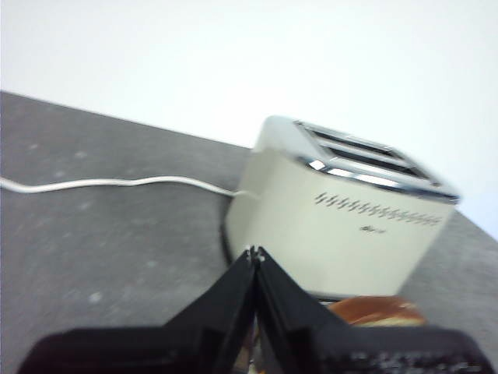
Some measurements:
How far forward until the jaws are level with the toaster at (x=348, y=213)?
Around 223 mm.
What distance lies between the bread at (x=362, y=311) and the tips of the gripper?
Around 148 mm.
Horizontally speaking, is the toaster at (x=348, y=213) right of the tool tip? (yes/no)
Yes.
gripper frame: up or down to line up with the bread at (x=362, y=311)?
Down.
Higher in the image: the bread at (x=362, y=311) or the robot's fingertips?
The robot's fingertips.
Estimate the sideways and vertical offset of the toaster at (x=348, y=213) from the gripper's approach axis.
98 mm to the right / 84 mm down.
